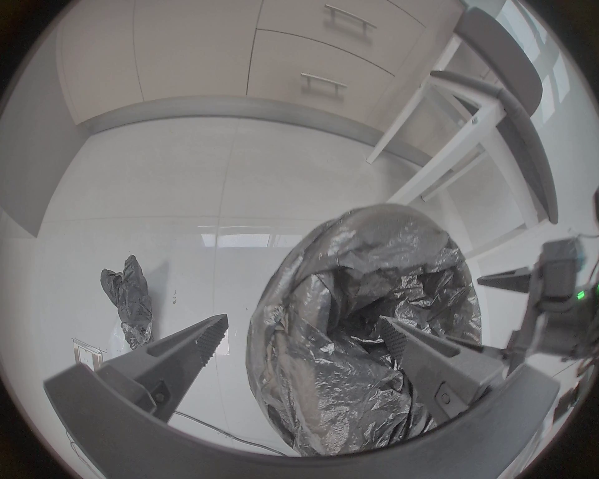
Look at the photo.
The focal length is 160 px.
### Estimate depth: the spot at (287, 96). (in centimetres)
Maybe 42.4 centimetres.

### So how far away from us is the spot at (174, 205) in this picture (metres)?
Estimated at 0.324 metres.

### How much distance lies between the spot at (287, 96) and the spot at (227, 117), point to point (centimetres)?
It's about 25.1 centimetres.

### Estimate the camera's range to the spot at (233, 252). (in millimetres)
Estimated at 325 millimetres.

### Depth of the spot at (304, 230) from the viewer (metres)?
0.397 metres.

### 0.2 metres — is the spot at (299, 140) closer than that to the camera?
no

